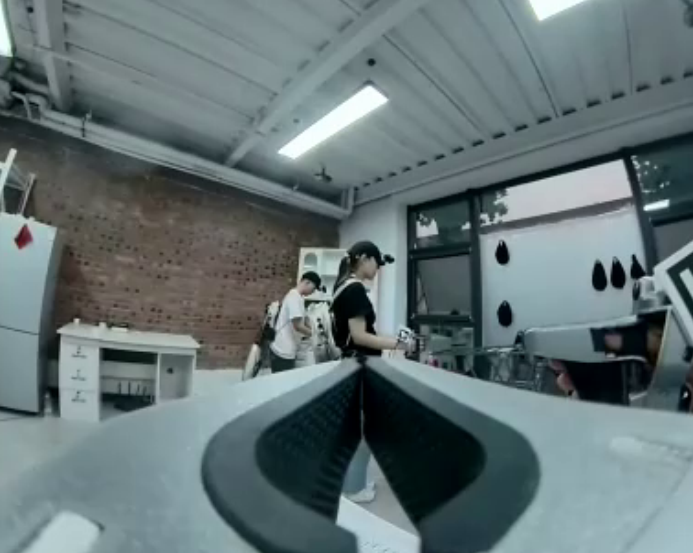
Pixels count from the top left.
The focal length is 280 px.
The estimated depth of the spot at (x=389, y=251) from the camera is 3.57 meters.
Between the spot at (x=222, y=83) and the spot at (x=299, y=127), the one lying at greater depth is the spot at (x=299, y=127).
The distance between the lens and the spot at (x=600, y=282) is 2.02 meters.
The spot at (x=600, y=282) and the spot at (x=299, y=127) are 3.29 meters apart.
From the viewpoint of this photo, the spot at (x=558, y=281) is 2.33 meters away.
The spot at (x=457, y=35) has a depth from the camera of 1.30 meters.
